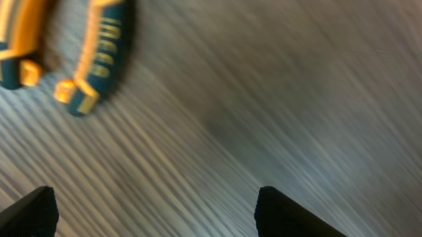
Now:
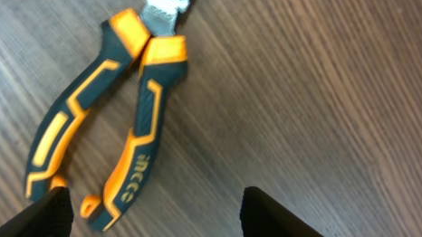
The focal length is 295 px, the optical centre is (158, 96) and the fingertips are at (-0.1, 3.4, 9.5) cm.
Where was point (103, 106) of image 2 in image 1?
out of view
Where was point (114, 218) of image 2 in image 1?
[90, 98]
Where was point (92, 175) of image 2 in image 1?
[70, 62]
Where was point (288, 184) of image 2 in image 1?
[298, 55]
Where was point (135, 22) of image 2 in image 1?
out of view
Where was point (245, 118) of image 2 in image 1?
out of view
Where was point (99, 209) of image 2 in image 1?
[76, 93]
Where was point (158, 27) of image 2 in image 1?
out of view
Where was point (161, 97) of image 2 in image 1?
out of view
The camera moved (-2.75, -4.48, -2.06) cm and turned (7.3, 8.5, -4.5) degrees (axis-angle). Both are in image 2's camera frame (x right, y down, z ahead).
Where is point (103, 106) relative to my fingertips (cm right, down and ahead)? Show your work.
In image 1: out of view, so can't triangulate
Depth by eye ≈ 15.0 cm
Right of the camera = (x − centre x) × depth / focal length = (103 − 158) × 15.0 / 295 = -2.8 cm
Down from the camera = (y − centre y) × depth / focal length = (106 − 96) × 15.0 / 295 = 0.5 cm
From the fingertips = (right, down, depth) − fingertips = (-2.8, 0.5, 15.0) − (-0.1, 3.4, 9.5) = (-2.7, -2.9, 5.5) cm
Is that point where the fingertips would close? no
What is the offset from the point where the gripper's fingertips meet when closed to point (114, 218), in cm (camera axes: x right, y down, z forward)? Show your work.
In image 1: (90, 98)
Lens distortion: small
With the camera's turn undone = (90, 98) rotated by (-7.3, -8.5, 4.5) degrees = (40, 129)
Shift in y = 129 − 218 = -89 px
Pixels from centre = 129 − 96 = 33 px
Depth = (focal length × move down − pixels from centre × move ahead) / shift = (295 × (-4.48) − 33 × (-2.06)) / (-89) = (-1321.6 − (-67.98)) / (-89) = -1253.62 / (-89) = 14.1 cm
Right of the camera = (x − centre x) × depth / focal length = (114 − 158) × 14.1 / 295 = -2.1 cm
Down from the camera = (y − centre y) × depth / focal length = (218 − 96) × 14.1 / 295 = 5.8 cm
From the fingertips = (right, down, depth) − fingertips = (-2.1, 5.8, 14.1) − (-0.1, 3.4, 9.5) = (-2.0, 2.4, 4.6) cm
Is that point where the fingertips would close? no
